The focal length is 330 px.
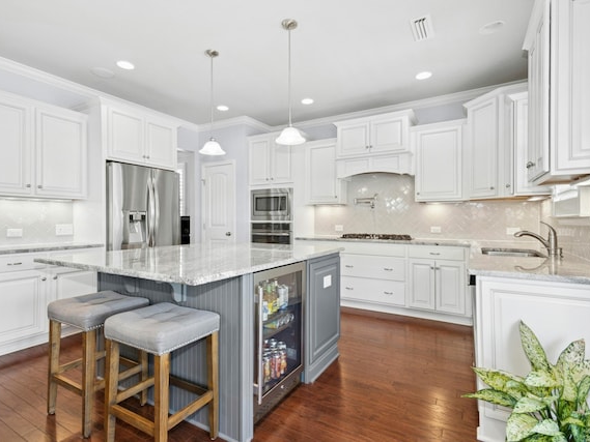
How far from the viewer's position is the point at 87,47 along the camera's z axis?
2.92 meters

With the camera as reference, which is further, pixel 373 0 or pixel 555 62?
pixel 373 0

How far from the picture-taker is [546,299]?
1.57m

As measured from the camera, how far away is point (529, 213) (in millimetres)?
3747

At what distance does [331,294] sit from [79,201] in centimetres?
305

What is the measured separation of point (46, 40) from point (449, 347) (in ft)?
14.8

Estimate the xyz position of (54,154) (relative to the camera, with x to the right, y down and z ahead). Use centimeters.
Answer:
(-247, -68, 332)

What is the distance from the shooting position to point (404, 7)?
2.46 m

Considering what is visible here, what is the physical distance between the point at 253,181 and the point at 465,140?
2839mm

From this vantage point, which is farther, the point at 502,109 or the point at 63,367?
the point at 502,109

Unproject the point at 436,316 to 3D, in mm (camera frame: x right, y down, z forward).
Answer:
(1613, 1095, 3812)

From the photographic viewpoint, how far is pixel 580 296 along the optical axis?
1499 mm

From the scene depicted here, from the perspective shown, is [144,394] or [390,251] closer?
[144,394]

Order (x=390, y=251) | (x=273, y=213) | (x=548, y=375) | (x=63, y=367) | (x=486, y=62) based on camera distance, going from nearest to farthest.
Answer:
1. (x=548, y=375)
2. (x=63, y=367)
3. (x=486, y=62)
4. (x=390, y=251)
5. (x=273, y=213)

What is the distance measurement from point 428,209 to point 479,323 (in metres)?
2.79

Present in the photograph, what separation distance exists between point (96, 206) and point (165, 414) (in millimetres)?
2836

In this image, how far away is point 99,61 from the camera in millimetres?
3196

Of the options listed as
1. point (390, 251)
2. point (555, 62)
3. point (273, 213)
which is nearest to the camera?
point (555, 62)

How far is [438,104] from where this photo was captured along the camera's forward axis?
167 inches

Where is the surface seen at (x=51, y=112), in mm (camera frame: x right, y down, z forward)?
(-2462, -1098, 3261)

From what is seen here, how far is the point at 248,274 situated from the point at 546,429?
4.31ft

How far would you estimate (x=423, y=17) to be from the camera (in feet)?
8.40

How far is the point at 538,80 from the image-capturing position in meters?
1.82
